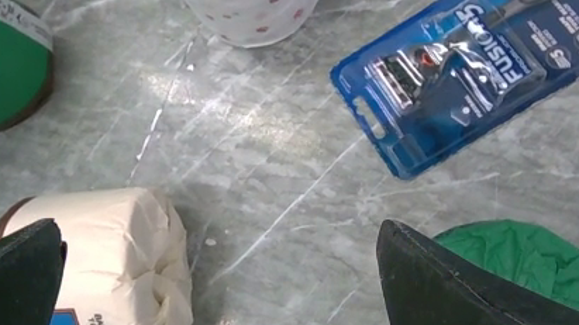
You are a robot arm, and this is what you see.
Which way does the blue packet @ (541, 17) have to go in the picture to reach the cream-wrapped roll @ (124, 298)? Up or down?
(1) down
(2) up
=> 1
gripper close to the cream-wrapped roll @ (124, 298): should it move right or left to line up?
(1) right
(2) left
=> 2
would the gripper's fingertips end up beyond the blue packet @ (541, 17) after going 10 cm forward?
(1) No
(2) Yes
=> 1
